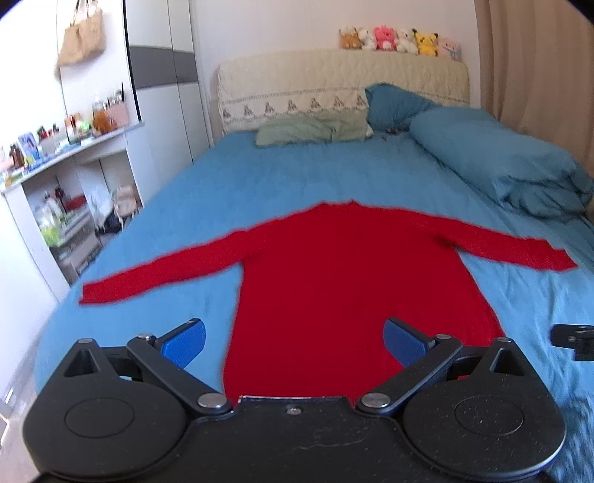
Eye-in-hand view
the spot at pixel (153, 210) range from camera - 834 mm
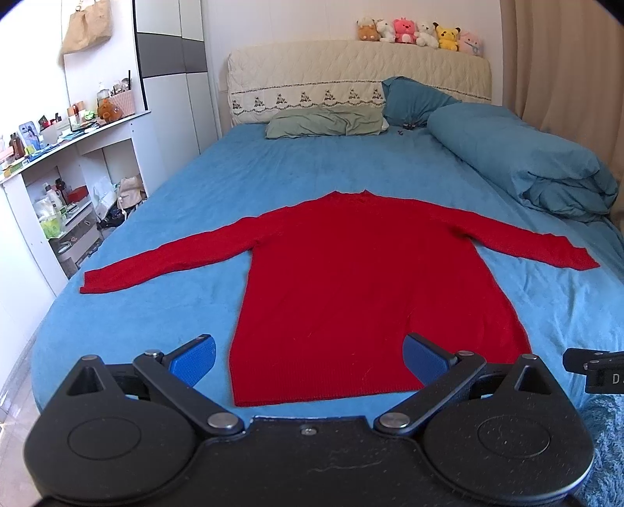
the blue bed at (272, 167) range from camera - 999 mm
